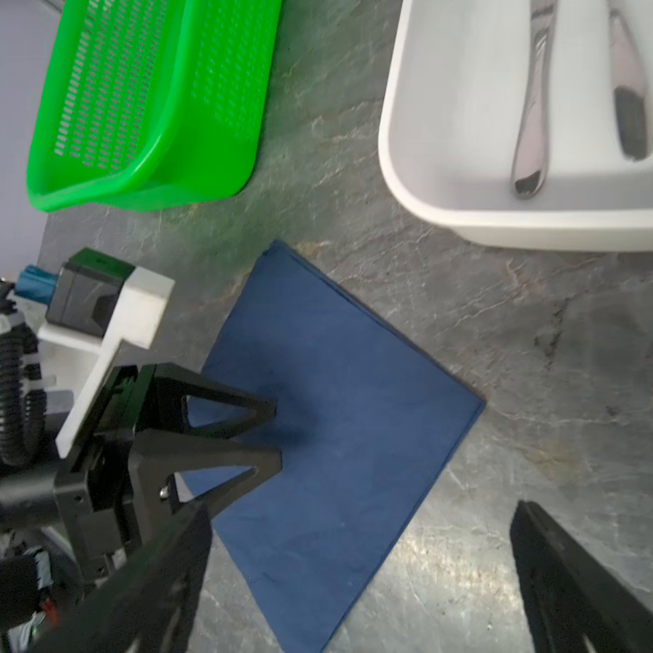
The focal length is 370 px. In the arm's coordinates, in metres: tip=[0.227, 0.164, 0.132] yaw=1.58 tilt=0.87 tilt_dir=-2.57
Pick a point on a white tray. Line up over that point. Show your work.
White tray: pixel (443, 153)
Going straight down, the gripper lands at: (477, 463)
Error right in the picture ≈ -0.003 m
Error up in the picture ≈ 0.167 m
Picture right, in the arm's axes = (cos(yaw), sin(yaw)) = (cos(1.58), sin(1.58)) = (-0.009, 1.000)
Picture up, in the arm's axes = (-sin(yaw), cos(yaw)) = (-1.000, -0.009)
Move = error right × picture right + error up × picture up = -0.003 × (-0.009, 1.000) + 0.167 × (-1.000, -0.009) = (-0.167, -0.005) m
Target = tip + move = (0.227, 0.164) + (-0.167, -0.005) = (0.060, 0.159) m
Distance to move = √((-0.167)² + (-0.005)²) = 0.167 m
Lined up already (within 0.02 m)? 0.167 ≥ 0.02, so no
